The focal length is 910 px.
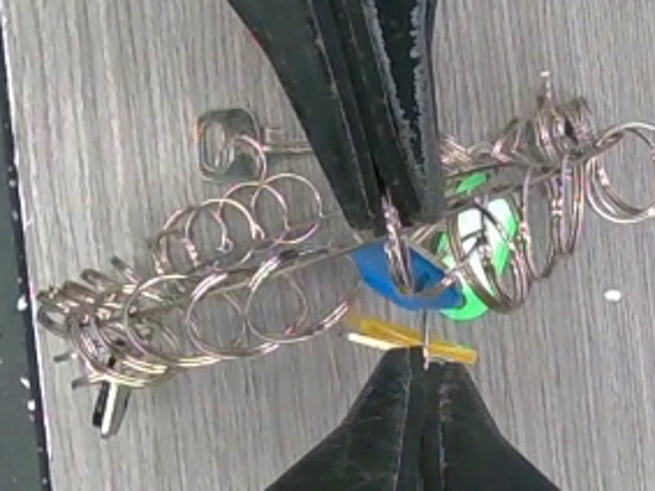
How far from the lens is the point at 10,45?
28.7 centimetres

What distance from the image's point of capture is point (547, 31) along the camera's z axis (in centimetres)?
30.7

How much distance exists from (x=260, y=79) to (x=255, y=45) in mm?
11

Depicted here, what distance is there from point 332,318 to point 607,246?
9.9 cm

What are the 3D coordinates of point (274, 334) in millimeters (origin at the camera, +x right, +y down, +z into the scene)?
(-16, 29, 294)

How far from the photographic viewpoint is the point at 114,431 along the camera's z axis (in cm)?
28.7

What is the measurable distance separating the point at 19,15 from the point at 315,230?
0.110 meters

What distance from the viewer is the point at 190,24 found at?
293mm

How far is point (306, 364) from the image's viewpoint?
0.295 metres

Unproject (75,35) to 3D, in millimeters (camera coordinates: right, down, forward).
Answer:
(-76, -64, 289)

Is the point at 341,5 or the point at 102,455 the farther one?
the point at 102,455

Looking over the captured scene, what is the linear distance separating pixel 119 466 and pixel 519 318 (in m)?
0.137

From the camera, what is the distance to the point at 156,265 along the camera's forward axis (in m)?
0.290

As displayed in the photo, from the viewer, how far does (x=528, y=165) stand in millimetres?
295

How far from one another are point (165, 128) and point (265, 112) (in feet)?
0.102

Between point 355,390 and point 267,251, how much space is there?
5.3 centimetres

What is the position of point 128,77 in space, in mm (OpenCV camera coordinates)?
(-61, -52, 291)

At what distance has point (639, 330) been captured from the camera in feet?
1.011

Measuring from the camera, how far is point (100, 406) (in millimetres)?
285
